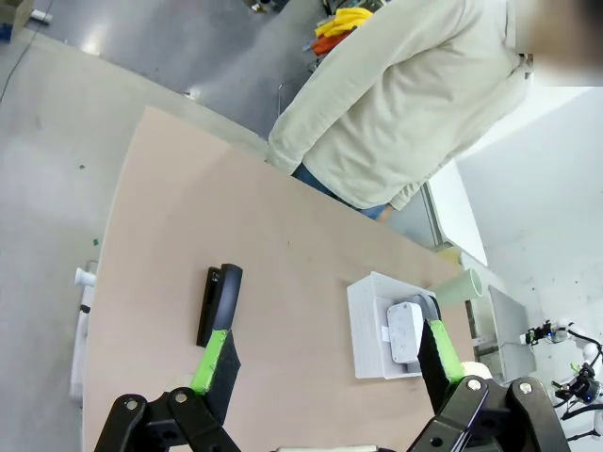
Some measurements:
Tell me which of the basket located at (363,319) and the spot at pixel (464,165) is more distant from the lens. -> the spot at pixel (464,165)
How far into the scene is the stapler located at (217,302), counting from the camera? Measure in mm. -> 439 millimetres
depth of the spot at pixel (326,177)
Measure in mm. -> 808 millimetres
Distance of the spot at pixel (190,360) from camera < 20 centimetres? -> nope
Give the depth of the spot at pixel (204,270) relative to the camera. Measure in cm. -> 49.2 centimetres
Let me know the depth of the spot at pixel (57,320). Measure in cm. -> 93.6 centimetres
